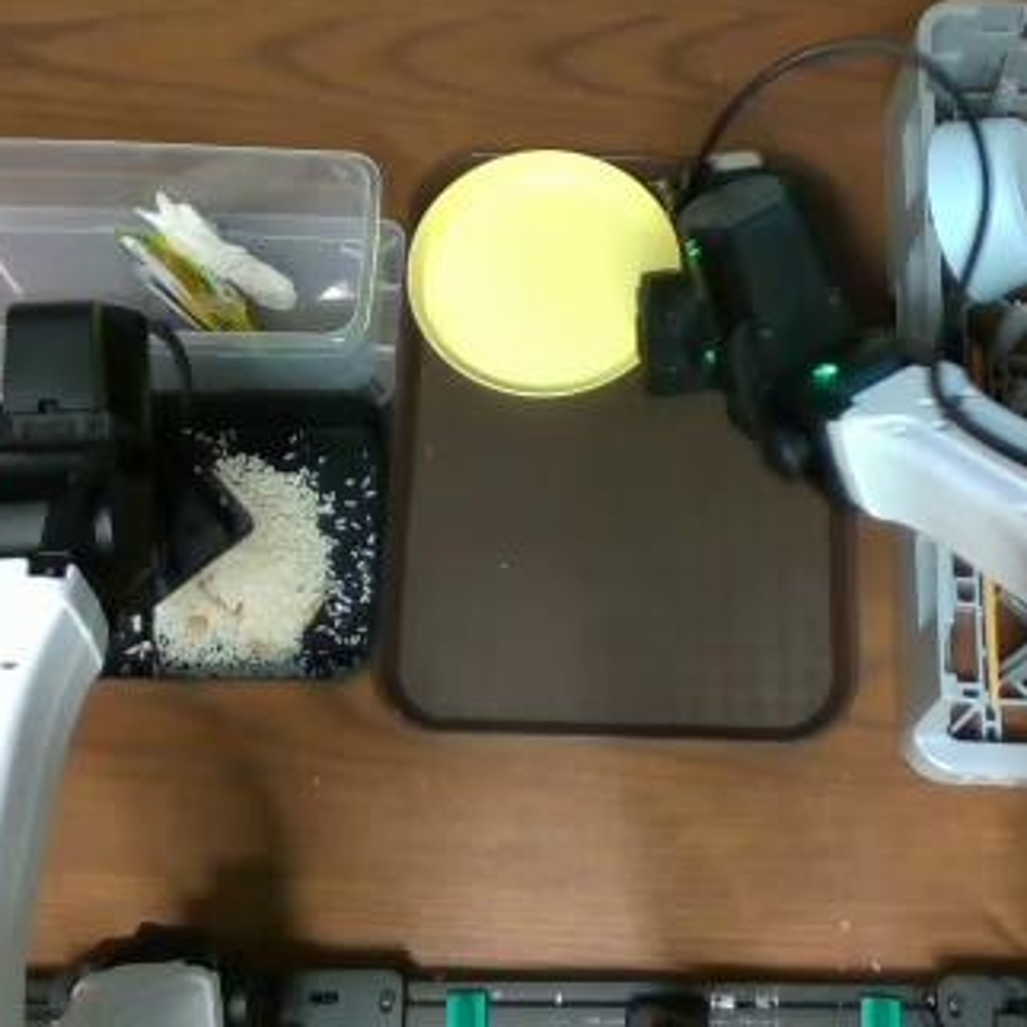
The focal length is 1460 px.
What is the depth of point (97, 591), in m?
0.547
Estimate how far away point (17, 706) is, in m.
0.487
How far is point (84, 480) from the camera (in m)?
0.540
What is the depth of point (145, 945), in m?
0.710
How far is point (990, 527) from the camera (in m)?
0.562
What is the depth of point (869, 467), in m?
0.641
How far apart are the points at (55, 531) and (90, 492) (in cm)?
2.5
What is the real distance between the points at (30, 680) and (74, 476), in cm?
8.3
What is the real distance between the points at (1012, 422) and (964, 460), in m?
0.030
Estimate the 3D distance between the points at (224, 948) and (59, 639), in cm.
25.2
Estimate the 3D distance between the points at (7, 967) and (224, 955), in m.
0.250
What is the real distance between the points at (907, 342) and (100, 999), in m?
0.468
